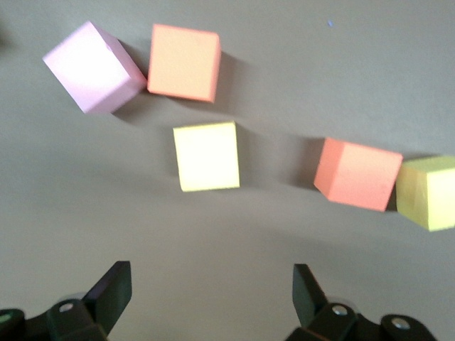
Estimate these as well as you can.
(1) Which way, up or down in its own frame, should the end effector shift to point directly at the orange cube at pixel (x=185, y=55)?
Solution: up
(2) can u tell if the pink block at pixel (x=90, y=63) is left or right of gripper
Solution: left
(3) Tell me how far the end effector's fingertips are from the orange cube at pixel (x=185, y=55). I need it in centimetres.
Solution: 19.6 cm
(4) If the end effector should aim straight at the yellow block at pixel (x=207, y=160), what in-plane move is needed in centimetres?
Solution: left 1.1 cm, then up 6.6 cm
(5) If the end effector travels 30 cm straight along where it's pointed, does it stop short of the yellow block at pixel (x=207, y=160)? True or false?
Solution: false
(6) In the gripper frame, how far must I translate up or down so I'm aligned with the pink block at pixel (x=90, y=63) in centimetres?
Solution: up 15.8 cm
